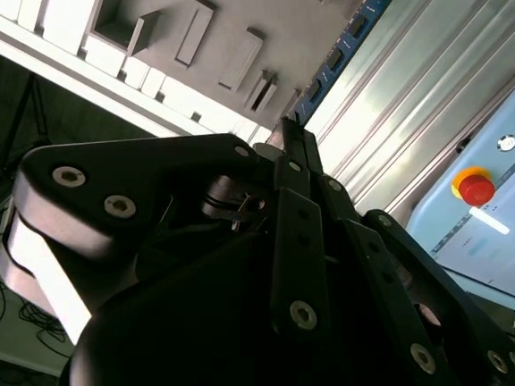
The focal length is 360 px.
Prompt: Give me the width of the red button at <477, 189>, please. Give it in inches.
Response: I'd say 1 inch.

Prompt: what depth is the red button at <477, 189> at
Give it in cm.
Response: Roughly 33 centimeters from the viewpoint.

